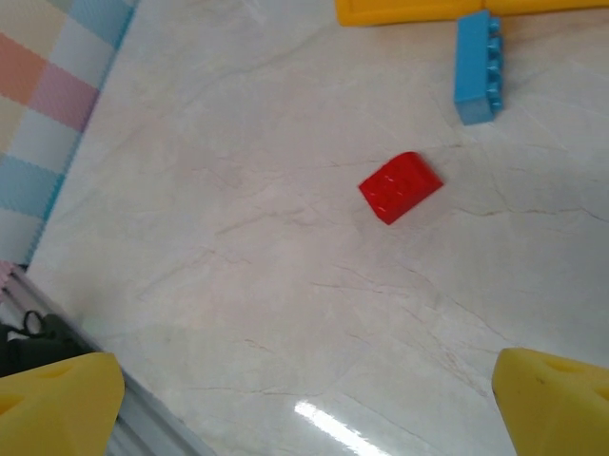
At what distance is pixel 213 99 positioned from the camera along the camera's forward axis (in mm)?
440

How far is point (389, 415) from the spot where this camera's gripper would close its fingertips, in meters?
0.171

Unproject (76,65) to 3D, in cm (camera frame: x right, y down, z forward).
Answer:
(-40.2, -29.6, 66.5)

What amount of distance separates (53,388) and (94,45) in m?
0.786

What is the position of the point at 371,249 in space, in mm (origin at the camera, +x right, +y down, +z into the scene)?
(52, 14, 271)

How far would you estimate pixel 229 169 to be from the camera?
38.8cm

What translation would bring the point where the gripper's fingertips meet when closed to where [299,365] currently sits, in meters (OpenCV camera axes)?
(-0.002, 0.066, 0.186)

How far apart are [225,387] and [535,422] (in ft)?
0.901

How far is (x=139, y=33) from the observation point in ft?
2.042

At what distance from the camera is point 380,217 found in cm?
25.6

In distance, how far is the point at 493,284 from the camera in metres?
0.220

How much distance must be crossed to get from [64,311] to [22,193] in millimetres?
273

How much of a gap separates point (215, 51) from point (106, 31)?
1.206 feet

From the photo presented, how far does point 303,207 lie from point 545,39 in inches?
8.05

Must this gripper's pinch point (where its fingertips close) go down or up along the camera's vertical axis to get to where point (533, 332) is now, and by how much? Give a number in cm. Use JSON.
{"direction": "down", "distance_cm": 2.1}

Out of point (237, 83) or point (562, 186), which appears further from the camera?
point (237, 83)

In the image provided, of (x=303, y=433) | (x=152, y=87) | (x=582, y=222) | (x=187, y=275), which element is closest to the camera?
(x=582, y=222)

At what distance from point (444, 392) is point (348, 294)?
88 mm

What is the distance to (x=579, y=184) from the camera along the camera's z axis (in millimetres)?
208

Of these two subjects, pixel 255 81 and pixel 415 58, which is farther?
pixel 255 81

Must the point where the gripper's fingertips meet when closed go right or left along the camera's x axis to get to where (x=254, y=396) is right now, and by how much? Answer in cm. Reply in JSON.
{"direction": "left", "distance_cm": 3.7}

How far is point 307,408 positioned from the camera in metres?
0.265

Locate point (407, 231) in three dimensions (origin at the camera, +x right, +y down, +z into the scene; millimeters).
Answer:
(75, 1, 259)

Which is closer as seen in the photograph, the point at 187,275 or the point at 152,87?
the point at 187,275

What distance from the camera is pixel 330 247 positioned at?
0.955ft

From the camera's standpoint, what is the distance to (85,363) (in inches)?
3.22

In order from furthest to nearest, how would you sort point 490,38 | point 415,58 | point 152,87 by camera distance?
point 152,87 > point 415,58 > point 490,38
